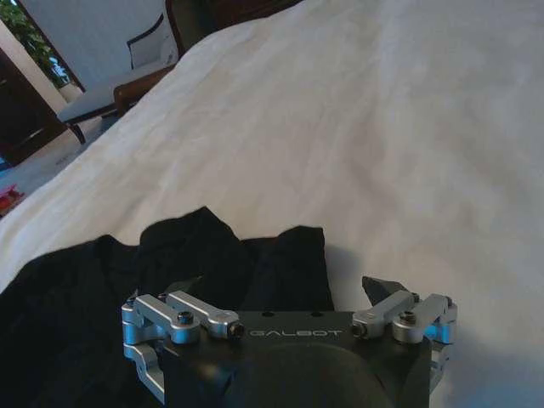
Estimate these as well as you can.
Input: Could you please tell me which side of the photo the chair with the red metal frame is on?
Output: It's on the left, but its frame looks like brown wood.
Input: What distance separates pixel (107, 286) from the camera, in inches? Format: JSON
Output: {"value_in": 12.2}
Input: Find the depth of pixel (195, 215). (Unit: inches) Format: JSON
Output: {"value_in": 10.8}
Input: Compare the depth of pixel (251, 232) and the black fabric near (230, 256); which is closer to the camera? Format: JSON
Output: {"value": "black fabric near (230, 256)"}
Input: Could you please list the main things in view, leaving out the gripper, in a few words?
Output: Black fabric, a pale bedspread-like cloth, and a chair.
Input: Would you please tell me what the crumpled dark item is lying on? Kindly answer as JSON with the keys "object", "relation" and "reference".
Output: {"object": "black fabric", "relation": "on", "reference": "white cloth surface"}
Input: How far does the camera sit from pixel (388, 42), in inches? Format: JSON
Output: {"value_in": 18.8}
